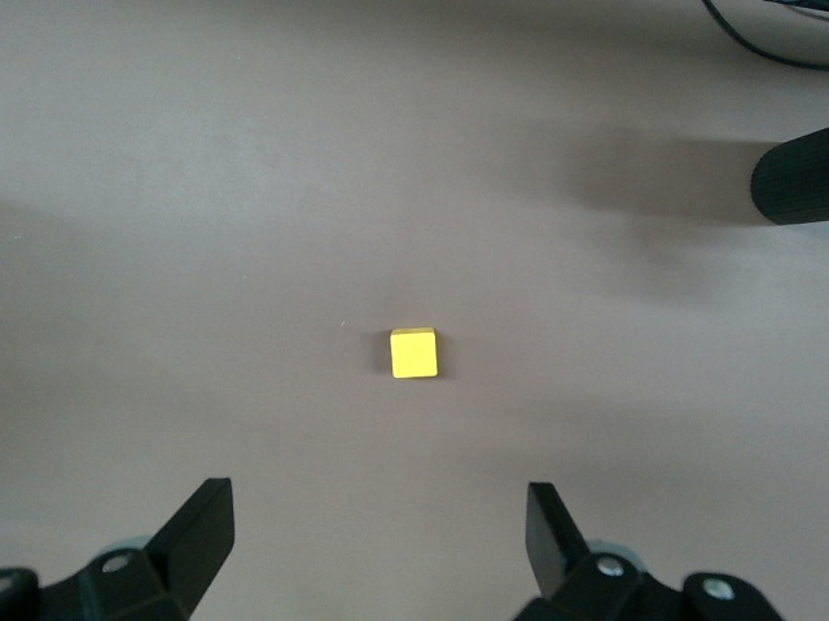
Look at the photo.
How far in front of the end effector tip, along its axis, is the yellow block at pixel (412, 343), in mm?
396 mm

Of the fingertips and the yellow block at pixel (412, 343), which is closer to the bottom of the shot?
the fingertips

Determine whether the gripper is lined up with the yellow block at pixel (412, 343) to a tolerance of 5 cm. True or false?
true

